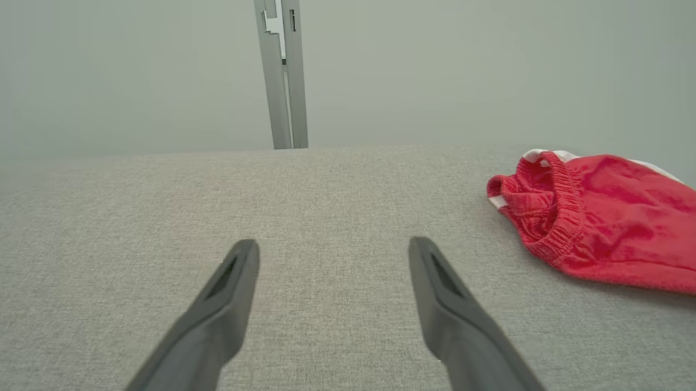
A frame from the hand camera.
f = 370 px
(1) Report the depth value at the spot at x=522, y=288. Answer in metres. Answer in a sentence.
Solution: It's about 0.256 m away.
(2) Report the depth value at the spot at x=686, y=112. Answer in metres. Answer in a sentence.
Solution: It's about 0.768 m away.
(3) Report the depth value at the spot at x=372, y=358. Answer in metres. Answer in a sentence.
Solution: It's about 0.206 m away.
(4) Report the depth value at the spot at x=195, y=194. Answer in metres. Answer in a sentence.
Solution: It's about 0.356 m away.
